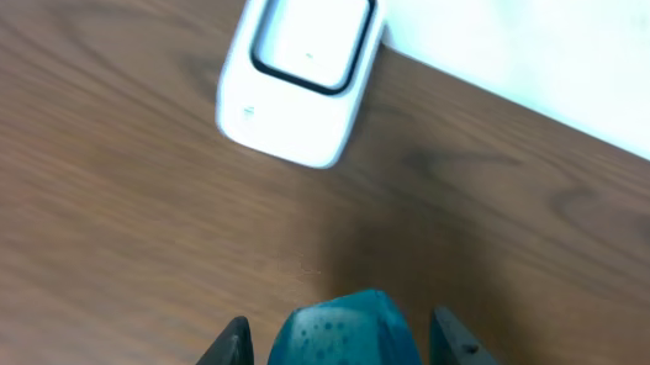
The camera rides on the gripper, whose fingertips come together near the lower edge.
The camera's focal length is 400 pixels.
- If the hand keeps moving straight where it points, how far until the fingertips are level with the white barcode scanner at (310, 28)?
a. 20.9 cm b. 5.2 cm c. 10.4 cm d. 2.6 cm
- a.
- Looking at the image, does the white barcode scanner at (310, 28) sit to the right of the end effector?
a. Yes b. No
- b.
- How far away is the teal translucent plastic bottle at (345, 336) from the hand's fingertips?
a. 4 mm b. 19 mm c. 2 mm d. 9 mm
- b.
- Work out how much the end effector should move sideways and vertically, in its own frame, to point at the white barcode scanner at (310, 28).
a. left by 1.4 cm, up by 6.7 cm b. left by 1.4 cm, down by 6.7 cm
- a.
